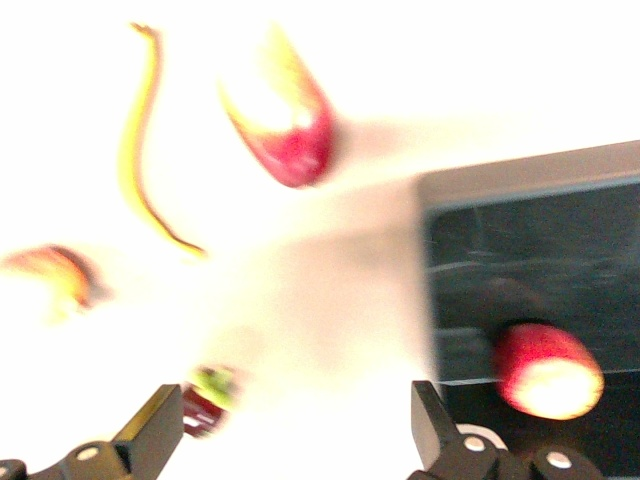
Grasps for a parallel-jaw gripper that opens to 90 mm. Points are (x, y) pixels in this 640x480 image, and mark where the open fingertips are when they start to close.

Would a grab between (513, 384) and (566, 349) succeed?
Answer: No

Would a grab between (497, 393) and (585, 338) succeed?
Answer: Yes

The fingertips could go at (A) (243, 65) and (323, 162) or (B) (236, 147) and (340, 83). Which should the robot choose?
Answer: B

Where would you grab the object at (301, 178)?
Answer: [[239, 149], [334, 78]]

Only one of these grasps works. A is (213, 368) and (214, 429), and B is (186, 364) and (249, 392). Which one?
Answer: A

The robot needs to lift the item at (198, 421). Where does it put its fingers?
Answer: [[178, 384], [242, 408]]

